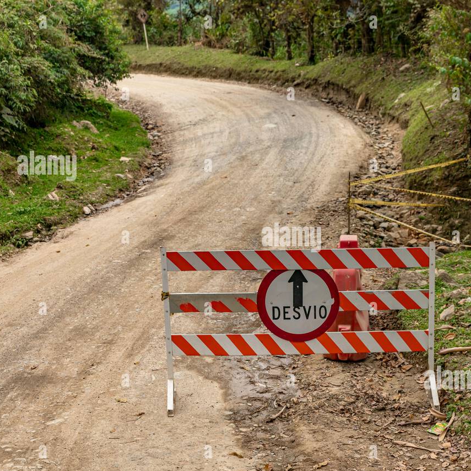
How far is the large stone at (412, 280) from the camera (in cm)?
839.8
